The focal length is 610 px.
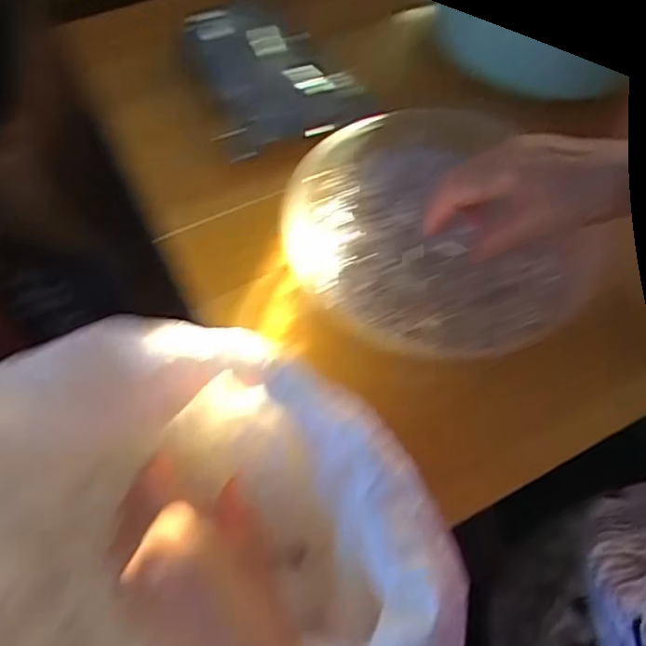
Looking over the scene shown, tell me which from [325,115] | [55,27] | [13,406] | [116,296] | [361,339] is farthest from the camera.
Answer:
[116,296]

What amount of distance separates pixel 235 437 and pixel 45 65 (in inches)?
18.89

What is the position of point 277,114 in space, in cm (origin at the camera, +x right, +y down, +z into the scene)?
(-4.1, -18.8, 55.5)

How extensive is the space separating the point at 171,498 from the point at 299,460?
7.8 cm

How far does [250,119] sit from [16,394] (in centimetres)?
32.2

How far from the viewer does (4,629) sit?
35.9cm

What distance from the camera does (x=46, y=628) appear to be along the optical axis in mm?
371

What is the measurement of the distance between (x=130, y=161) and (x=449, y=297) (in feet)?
0.94

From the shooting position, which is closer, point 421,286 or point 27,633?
point 27,633

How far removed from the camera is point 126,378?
0.33 m

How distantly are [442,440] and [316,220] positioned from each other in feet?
0.65

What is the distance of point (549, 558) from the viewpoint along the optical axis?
0.43m

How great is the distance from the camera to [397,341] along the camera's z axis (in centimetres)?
44.0

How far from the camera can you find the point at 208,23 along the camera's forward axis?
546 mm

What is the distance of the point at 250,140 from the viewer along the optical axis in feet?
1.77

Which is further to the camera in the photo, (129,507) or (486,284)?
(486,284)

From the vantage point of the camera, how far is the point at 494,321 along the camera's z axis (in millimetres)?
449

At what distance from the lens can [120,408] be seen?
1.096ft

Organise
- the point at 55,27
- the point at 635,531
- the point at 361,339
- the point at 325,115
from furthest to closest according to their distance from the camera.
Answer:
the point at 325,115, the point at 55,27, the point at 361,339, the point at 635,531

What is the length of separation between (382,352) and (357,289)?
6.2cm

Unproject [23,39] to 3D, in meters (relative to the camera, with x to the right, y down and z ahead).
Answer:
(-0.293, -0.278, 0.602)

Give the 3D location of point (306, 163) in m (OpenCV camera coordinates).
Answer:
(-0.013, -0.125, 0.482)

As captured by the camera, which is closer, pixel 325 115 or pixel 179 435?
pixel 179 435
